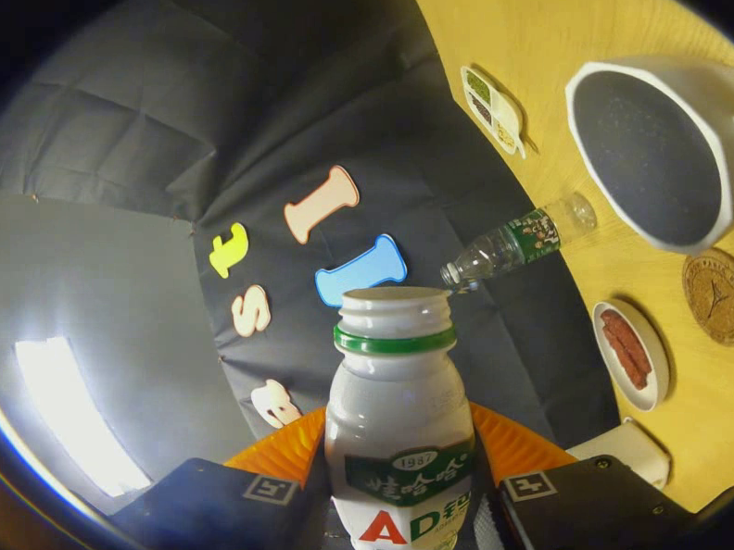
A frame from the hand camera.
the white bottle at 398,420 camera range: 3 in
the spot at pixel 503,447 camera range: 3 in
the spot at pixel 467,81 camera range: 15 in
